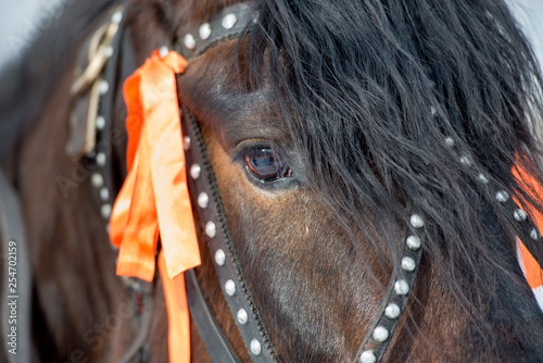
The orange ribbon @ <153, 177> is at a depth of 0.621 m.
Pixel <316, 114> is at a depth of 0.557 m.
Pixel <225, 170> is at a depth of 0.610 m.
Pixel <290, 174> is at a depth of 0.576 m.
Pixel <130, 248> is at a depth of 0.646 m.
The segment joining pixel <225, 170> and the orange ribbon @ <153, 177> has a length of 0.057 m.
